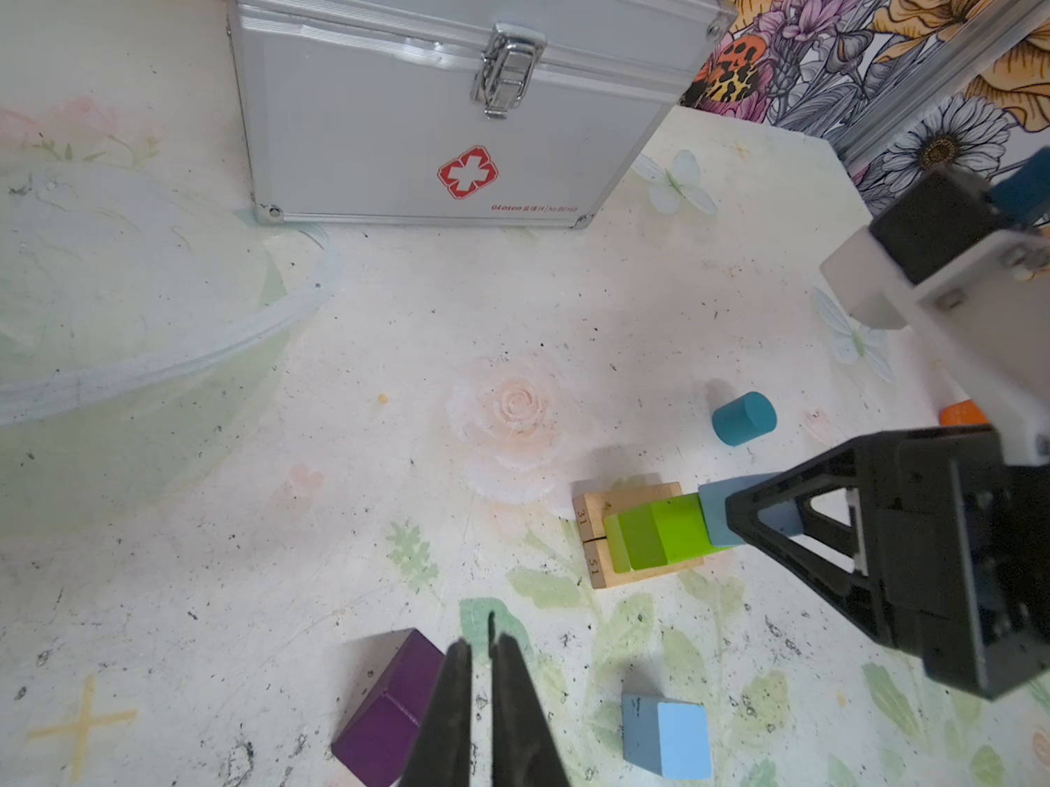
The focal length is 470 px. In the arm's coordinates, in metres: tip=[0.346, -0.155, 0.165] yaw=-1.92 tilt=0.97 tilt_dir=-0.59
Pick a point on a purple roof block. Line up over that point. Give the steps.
Purple roof block: pixel (391, 711)
Where the gripper would land: (375, 663)
Gap right in the image ≈ 0.004 m
Gap up in the image ≈ -0.017 m
Image right, in the arm's axes = (cos(yaw), sin(yaw)) = (cos(-1.92), sin(-1.92)) = (-0.342, -0.940)
Image up, in the arm's axes = (-sin(yaw), cos(yaw)) = (0.940, -0.342)
Move = gap right × image right + gap up × image up = 0.004 × (-0.342, -0.940) + (-0.017) × (0.940, -0.342) = (-0.017, 0.002) m
Goal = tip + move = (0.346, -0.155) + (-0.017, 0.002) = (0.329, -0.153) m
Distance to move = √((-0.017)² + 0.002²) = 0.017 m
Lined up before the move (within 0.02 m)? 0.017 < 0.02, so yes
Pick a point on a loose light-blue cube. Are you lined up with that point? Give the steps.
Loose light-blue cube: pixel (666, 737)
Where the gripper would land: (375, 663)
Gap right in the image ≈ 0.139 m
Gap up in the image ≈ -0.033 m
Image right, in the arm's axes = (cos(yaw), sin(yaw)) = (cos(-1.92), sin(-1.92)) = (-0.342, -0.940)
Image up, in the arm's axes = (-sin(yaw), cos(yaw)) = (0.940, -0.342)
Move = gap right × image right + gap up × image up = 0.139 × (-0.342, -0.940) + (-0.033) × (0.940, -0.342) = (-0.079, -0.119) m
Goal = tip + move = (0.346, -0.155) + (-0.079, -0.119) = (0.267, -0.274) m
Distance to move = √((-0.079)² + (-0.119)²) = 0.143 m
Lined up (within 0.02 m)? 0.143 ≥ 0.02, so no
